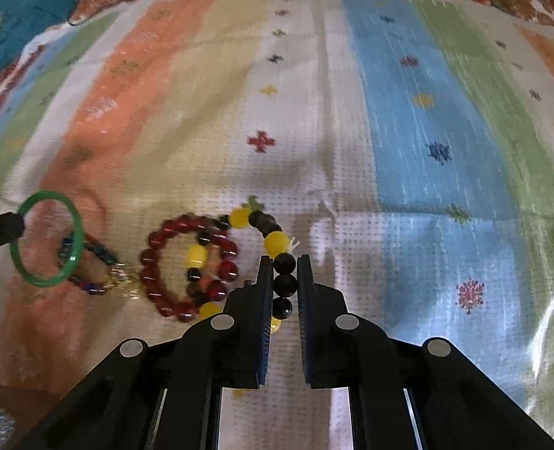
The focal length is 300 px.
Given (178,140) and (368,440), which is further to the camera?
(178,140)

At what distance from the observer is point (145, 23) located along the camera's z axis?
34.3cm

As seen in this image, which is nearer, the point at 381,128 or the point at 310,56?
the point at 381,128

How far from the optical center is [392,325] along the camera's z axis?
156mm

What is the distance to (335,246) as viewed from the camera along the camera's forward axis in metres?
0.18

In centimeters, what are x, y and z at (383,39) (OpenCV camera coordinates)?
(12.4, -21.5, 27.8)

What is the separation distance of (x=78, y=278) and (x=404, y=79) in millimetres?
342

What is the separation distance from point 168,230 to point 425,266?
0.566 ft

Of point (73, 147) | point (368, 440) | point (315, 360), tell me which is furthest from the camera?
point (73, 147)

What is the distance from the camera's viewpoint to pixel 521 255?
0.527 ft

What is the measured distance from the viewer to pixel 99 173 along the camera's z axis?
230 millimetres

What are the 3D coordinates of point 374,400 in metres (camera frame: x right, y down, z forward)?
(0.020, 0.037, 0.051)

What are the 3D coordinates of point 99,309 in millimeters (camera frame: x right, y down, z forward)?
(-129, 64, 181)

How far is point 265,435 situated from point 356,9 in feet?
1.55

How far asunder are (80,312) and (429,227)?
0.26 metres

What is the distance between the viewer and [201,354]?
0.07 metres

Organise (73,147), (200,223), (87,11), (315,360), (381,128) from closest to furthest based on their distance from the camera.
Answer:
(315,360)
(200,223)
(381,128)
(73,147)
(87,11)

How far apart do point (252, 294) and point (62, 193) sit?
0.790ft

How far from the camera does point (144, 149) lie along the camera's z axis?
0.23m

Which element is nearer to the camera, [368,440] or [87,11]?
[368,440]

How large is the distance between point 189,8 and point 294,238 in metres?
0.41

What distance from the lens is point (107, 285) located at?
0.618 ft

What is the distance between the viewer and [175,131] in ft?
0.78
